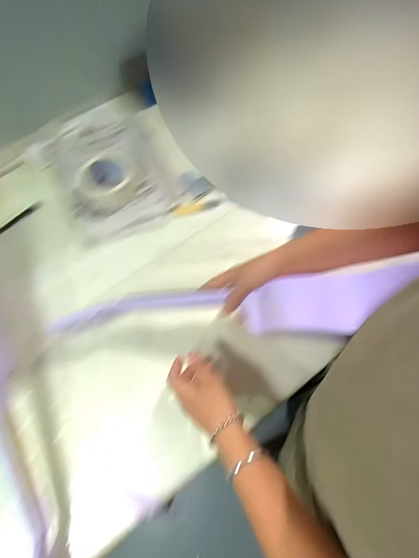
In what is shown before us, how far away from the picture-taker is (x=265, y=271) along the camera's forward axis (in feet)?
1.433

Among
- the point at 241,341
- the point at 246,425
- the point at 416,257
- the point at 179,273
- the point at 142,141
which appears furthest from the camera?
the point at 142,141

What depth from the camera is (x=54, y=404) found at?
0.471 meters

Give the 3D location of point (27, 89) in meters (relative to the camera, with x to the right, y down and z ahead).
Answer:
(-0.517, -0.539, 0.877)

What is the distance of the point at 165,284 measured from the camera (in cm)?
56.1

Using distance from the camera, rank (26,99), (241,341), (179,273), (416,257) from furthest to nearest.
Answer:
(26,99), (179,273), (241,341), (416,257)

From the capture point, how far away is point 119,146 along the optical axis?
0.658m

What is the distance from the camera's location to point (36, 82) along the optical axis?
0.862 metres

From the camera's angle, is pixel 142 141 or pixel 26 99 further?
pixel 26 99

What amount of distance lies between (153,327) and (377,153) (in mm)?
637

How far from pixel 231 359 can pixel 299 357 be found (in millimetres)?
107

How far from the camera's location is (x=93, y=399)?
19.68 inches

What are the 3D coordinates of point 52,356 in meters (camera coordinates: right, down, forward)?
(-0.248, 0.122, 0.487)

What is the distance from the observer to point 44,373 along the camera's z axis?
47.6 centimetres

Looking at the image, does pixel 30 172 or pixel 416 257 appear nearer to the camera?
pixel 416 257

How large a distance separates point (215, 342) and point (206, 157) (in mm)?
499

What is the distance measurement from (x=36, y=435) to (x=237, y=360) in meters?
0.312

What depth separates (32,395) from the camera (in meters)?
0.459

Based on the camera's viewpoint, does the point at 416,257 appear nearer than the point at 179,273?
Yes

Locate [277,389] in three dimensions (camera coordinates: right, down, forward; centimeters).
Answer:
(10.4, 16.9, 46.9)

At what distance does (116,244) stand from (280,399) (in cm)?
41.4

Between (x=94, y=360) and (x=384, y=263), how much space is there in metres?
0.459

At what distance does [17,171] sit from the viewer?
0.671 metres
